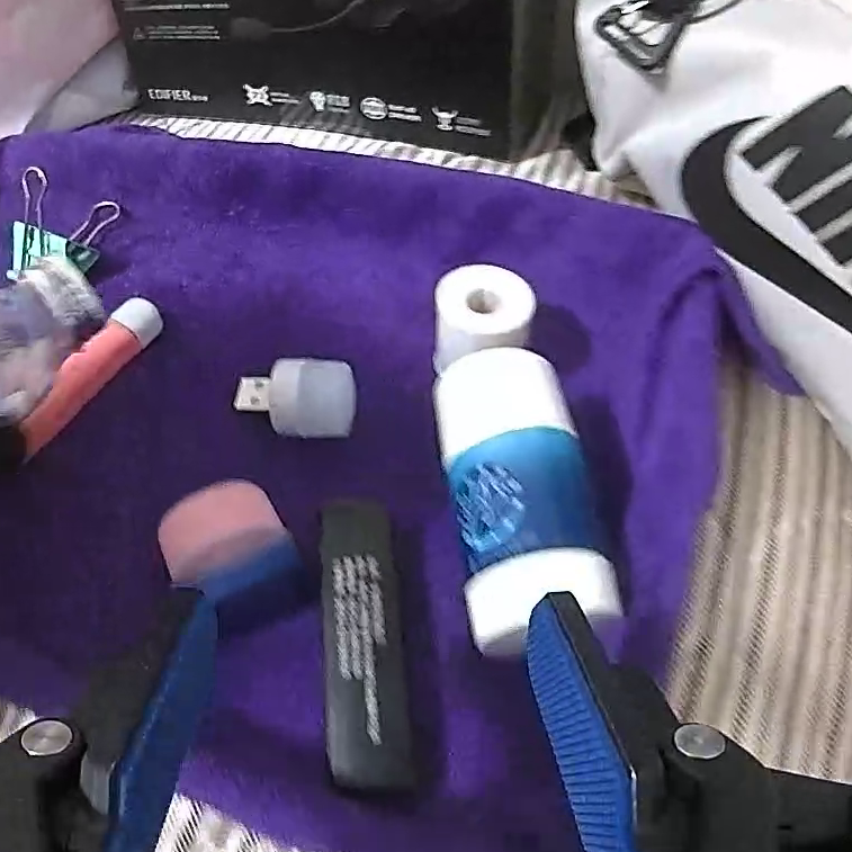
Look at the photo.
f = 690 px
Listing the black stick @ (366, 654) and the pink-and-blue eraser @ (231, 547) by position from left to right, someone accidentally reversed the order. Which ended up last, the pink-and-blue eraser @ (231, 547) or the black stick @ (366, 654)?
Answer:
the pink-and-blue eraser
If the picture were mirrored top-to-bottom, would the pink-and-blue eraser @ (231, 547) then sit nearer the bottom edge than the white roll @ (478, 316)?
Answer:
no
If the arm carries something sideways from the pink-and-blue eraser @ (231, 547) to the blue-and-white tube @ (523, 508), which direction does it move across the picture, left or right?
Answer:
right
Suppose you tipped the photo onto its side so its top edge faced right. Which of the white roll @ (478, 316) or the blue-and-white tube @ (523, 508) would sit nearer the right edge?
Answer:
the white roll
If the grey USB light @ (304, 395) were pulled directly toward the pink tube @ (96, 367), would it move to the right or left in the image?
Answer:
left
If you had to point to where the pink tube @ (96, 367) is, would you point left or right of centre?
Answer:
left
